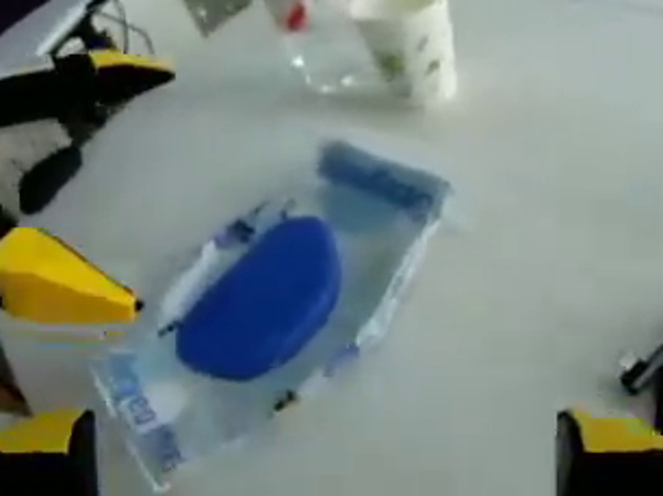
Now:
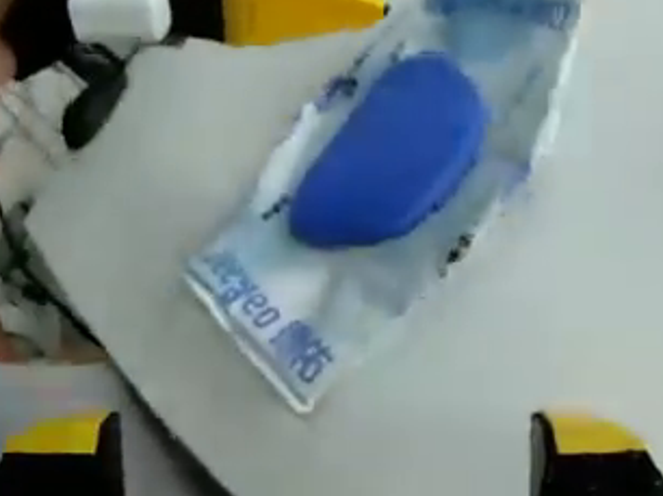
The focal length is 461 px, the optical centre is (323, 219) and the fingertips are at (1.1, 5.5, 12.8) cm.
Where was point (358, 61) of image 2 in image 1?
[256, 210]
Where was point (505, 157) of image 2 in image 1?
[342, 330]
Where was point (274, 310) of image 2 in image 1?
[151, 412]
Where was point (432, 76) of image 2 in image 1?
[308, 241]
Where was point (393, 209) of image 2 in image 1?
[249, 354]
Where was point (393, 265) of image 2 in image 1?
[237, 400]
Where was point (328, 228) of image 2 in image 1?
[200, 358]
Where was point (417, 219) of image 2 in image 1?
[264, 368]
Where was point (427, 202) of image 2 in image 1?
[276, 354]
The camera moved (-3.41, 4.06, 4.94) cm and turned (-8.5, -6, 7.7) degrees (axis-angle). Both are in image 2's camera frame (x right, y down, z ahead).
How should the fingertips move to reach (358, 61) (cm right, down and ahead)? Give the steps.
Same point in image 1: (256, 210)
Lens distortion: too large to triangulate
Estimated depth ≈ 24.1 cm
Right of the camera ≈ 1.9 cm
Down from the camera ≈ -8.6 cm
From the fingertips = (right, down, depth) - fingertips = (1.9, -8.6, 24.1) - (1.1, 5.5, 12.8) = (0.8, -14.1, 11.3) cm
Between the fingers? no
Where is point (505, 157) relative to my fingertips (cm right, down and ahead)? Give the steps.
Same point in image 1: (342, 330)
Lens distortion: too large to triangulate
Estimated depth ≈ 16.3 cm
Right of the camera ≈ 6.9 cm
Down from the camera ≈ -2.4 cm
From the fingertips = (right, down, depth) - fingertips = (6.9, -2.4, 16.3) - (1.1, 5.5, 12.8) = (5.8, -7.9, 3.5) cm
Between the fingers? no
